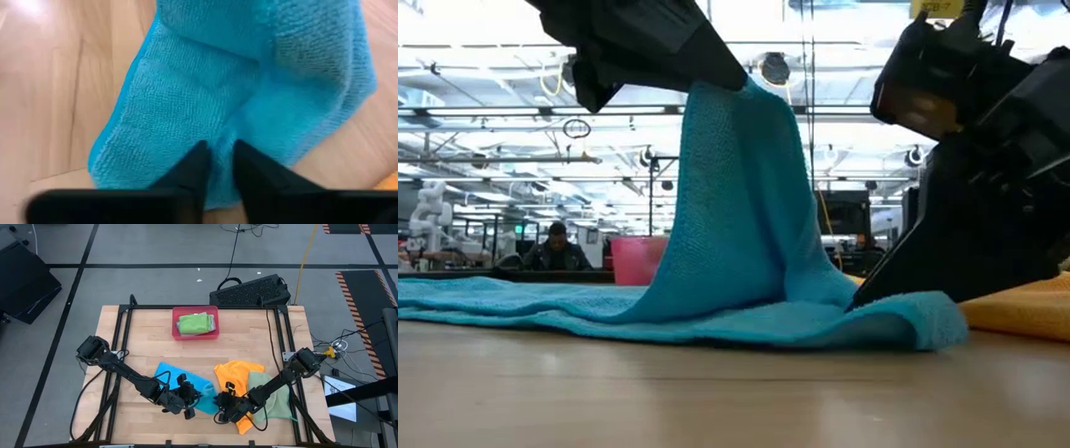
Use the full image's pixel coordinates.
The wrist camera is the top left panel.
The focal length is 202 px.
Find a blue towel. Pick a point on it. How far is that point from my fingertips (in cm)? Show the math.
Where the fingertips would meet: pixel (219, 147), depth ≈ 10.9 cm
Blue towel: pixel (219, 134), depth ≈ 11.0 cm
Ahead = object depth − fingertip depth = 11.0 − 10.9 = 0.1 cm
Right of the fingertips ≈ 0.0 cm
Down from the fingertips ≈ -0.7 cm
Distance = √(ahead² + right² + down²) = √(0.1² + 0.0² + (-0.7)²) = 0.7 cm
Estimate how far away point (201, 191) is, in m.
0.072
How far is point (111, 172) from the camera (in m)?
0.104
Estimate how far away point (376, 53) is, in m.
0.144
